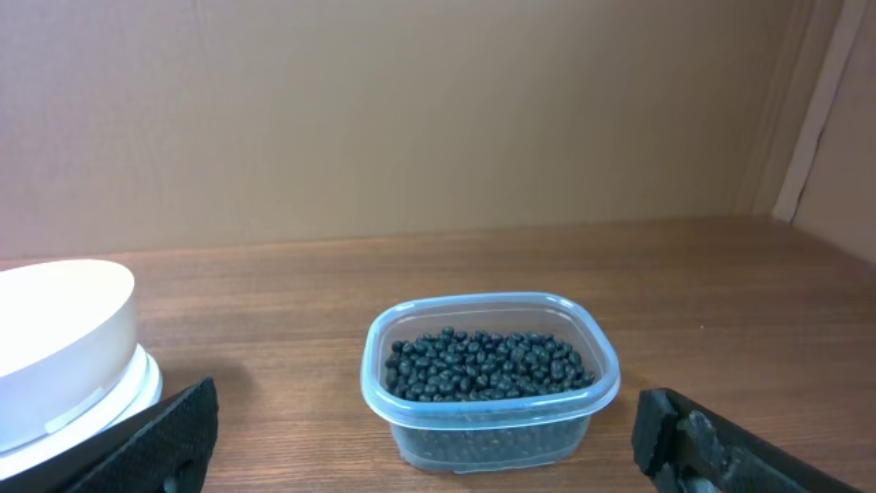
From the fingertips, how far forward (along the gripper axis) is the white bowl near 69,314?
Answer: Approximately 23.5 cm.
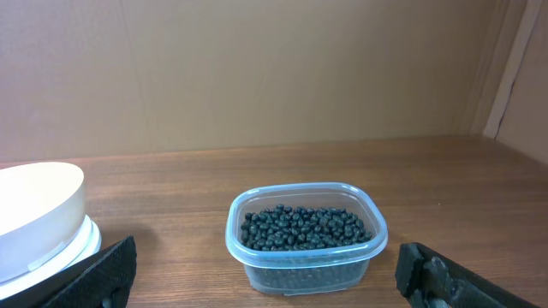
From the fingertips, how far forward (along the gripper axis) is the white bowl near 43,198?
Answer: Approximately 23.4 cm.
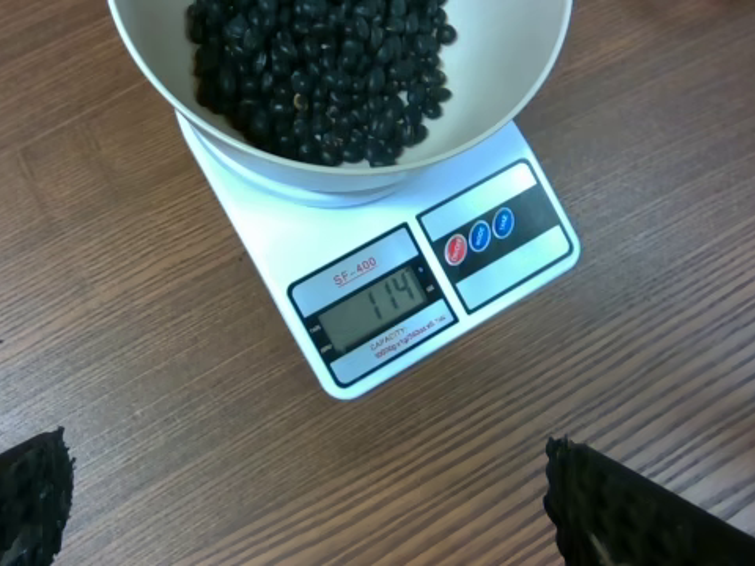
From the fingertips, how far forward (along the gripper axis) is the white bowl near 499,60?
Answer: Approximately 16.4 cm.
